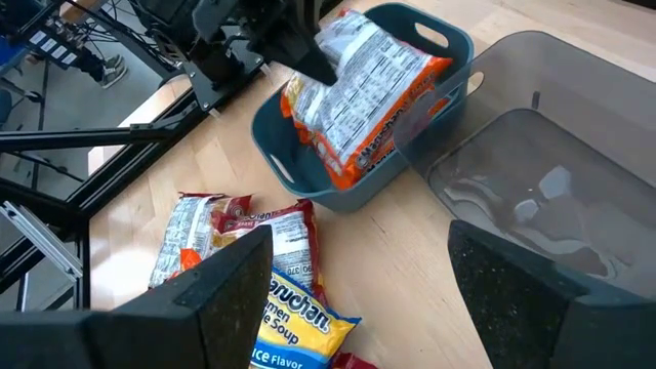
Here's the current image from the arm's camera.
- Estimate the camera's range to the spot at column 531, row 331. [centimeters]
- approximately 7 cm
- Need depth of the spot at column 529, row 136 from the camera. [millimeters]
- approximately 298 mm
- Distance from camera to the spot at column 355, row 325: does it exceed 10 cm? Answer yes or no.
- yes
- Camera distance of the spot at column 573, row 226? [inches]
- approximately 10 in
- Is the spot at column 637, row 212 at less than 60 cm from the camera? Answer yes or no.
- yes
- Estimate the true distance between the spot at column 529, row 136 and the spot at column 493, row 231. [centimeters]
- approximately 10 cm
